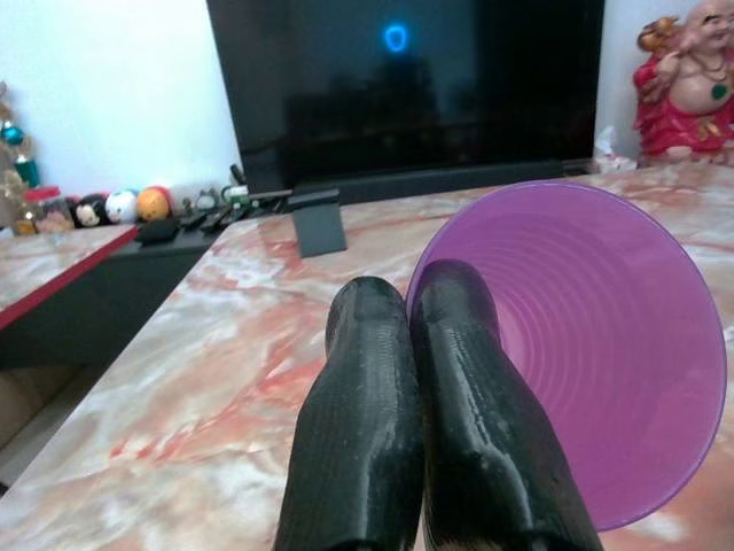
Query: I'd like the distance from the camera to the spot at pixel 286,416. I need it in cm.
Result: 33.7 cm.
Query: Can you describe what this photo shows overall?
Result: Two dark, glossy gripper fingers hold the rim of a round plastic container above a table with a marble-like pattern. Behind it are a dark screen, a small grey box-like object, a row of small round character figures and a large laughing Buddha figure.
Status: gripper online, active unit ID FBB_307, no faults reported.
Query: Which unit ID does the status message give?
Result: FBB_307
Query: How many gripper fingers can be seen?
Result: There are two gripper fingers.
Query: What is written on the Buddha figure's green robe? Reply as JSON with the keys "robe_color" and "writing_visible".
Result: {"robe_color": "red, not green", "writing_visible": false}
Query: Need depth of the spot at pixel 188,347 from the camera. I need it in cm.
Result: 45.0 cm.
